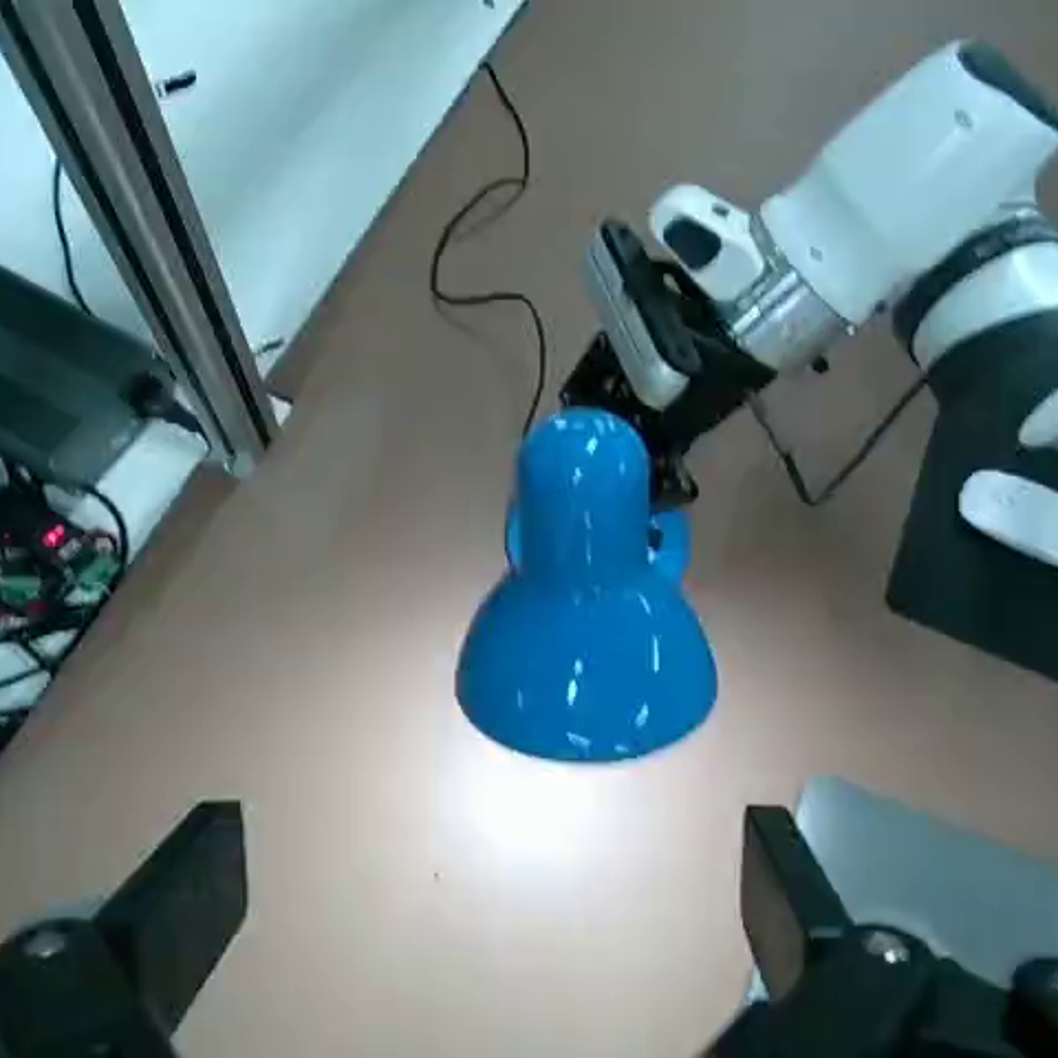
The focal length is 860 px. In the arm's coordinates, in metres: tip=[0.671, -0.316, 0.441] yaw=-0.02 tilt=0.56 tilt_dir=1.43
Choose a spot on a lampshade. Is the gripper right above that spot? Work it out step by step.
Lampshade: at (585, 596)
Where the gripper would land: (491, 898)
Error right in the picture: about 0.032 m
Error up in the picture: about 0.099 m
Picture right, in the arm's axes = (cos(yaw), sin(yaw)) = (cos(-0.02), sin(-0.02)) = (1.000, -0.020)
Picture up, in the arm's axes = (-sin(yaw), cos(yaw)) = (0.020, 1.000)
Move = error right * picture right + error up * picture up = 0.032 * (1.000, -0.020) + 0.099 * (0.020, 1.000) = (0.034, 0.098) m
New position = tip + move = (0.671, -0.316) + (0.034, 0.098) = (0.705, -0.218) m
Distance to move = sqrt(0.034^2 + 0.098^2) = 0.104 m
Lined up (within 0.02 m)? 0.104 >= 0.02, so no
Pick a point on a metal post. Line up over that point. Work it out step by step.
Metal post: at (146, 223)
Where the gripper would land: (491, 898)
Error right in the picture: about -0.184 m
Error up in the picture: about 0.306 m
Picture right, in the arm's axes = (cos(yaw), sin(yaw)) = (cos(-0.02), sin(-0.02)) = (1.000, -0.020)
Picture up, in the arm's axes = (-sin(yaw), cos(yaw)) = (0.020, 1.000)
Move = error right * picture right + error up * picture up = -0.184 * (1.000, -0.020) + 0.306 * (0.020, 1.000) = (-0.178, 0.310) m
New position = tip + move = (0.671, -0.316) + (-0.178, 0.310) = (0.493, -0.006) m
Distance to move = sqrt((-0.178)^2 + 0.310^2) = 0.357 m
Lined up before the move (within 0.02 m)? 0.357 >= 0.02, so no
